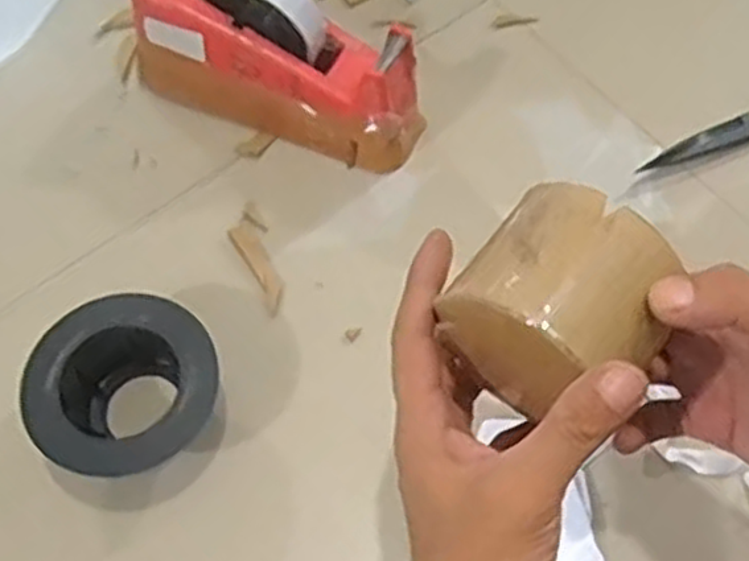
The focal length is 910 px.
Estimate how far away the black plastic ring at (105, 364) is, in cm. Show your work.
Edge pixels: (20, 385), (219, 385)
True span: about 11.8 cm
Span in the image = 219 - 20 = 199 px
Distance from the camera = focal length * true span / span in the image = 910 * 11.8 / 199 = 54.0 cm
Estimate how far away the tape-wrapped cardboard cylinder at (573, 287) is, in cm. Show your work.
Edge pixels: (638, 214), (489, 392)
True span: about 9.6 cm
Span in the image = sqrt((638 - 489)^2 + (392 - 214)^2) = 232 px
Distance from the camera = focal length * true span / span in the image = 910 * 9.6 / 232 = 37.7 cm
